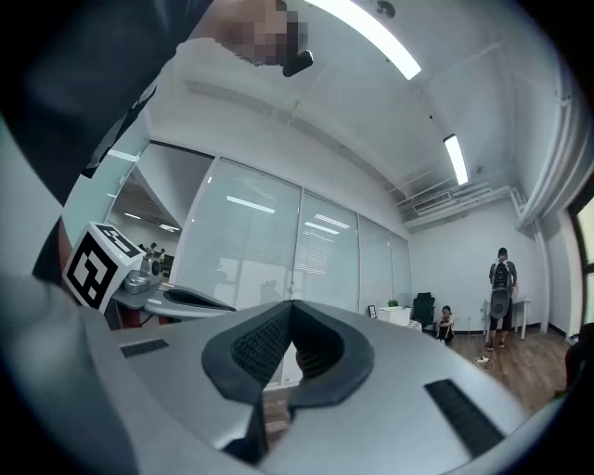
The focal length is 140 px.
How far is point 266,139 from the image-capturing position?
1.79 m

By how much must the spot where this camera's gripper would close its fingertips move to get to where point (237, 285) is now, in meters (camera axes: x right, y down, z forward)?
(-0.522, 0.422, 1.095)

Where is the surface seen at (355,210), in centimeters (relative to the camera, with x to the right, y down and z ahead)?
(104.8, -40.7, 226.0)

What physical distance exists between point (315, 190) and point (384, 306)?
231.2 cm

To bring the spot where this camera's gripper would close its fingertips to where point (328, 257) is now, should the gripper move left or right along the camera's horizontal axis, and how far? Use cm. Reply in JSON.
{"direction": "right", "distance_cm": 43.6}

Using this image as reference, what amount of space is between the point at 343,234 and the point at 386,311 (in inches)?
45.73

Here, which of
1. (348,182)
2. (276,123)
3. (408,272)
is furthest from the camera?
(408,272)

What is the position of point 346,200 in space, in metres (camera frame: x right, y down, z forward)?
(0.868, -0.551, 2.220)

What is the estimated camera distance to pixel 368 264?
2089 mm

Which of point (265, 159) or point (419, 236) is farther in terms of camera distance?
point (419, 236)

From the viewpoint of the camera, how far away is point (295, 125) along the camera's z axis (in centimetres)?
208.3

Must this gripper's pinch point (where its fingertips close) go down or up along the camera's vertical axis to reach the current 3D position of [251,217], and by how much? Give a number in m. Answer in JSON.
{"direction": "up", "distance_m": 0.225}

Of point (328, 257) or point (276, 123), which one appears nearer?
point (328, 257)

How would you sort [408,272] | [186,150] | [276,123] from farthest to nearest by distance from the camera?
[408,272] → [276,123] → [186,150]

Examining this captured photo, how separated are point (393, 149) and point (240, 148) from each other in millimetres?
2604

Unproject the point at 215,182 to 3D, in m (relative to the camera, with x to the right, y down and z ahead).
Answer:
(-0.834, -0.549, 1.328)

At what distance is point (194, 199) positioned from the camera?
1177mm

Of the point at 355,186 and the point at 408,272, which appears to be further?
the point at 408,272

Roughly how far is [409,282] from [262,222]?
363.9 cm

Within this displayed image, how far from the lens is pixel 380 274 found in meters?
2.20

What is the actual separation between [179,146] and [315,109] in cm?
193.4

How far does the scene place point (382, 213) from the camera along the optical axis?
2.74 metres

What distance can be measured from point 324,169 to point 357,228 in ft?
3.69

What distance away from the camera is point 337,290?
66.33 inches

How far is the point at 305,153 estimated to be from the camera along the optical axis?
6.800 ft

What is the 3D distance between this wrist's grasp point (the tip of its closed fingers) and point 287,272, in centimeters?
139.6

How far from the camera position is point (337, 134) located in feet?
6.63
